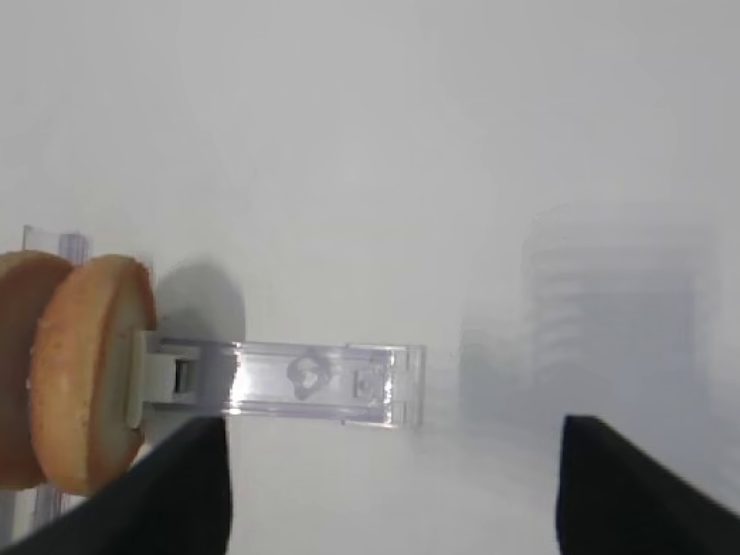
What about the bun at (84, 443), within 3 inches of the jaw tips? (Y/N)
N

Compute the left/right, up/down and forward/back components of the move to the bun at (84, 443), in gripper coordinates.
left: 4.2 inches, down: 2.4 inches and forward: 4.1 inches

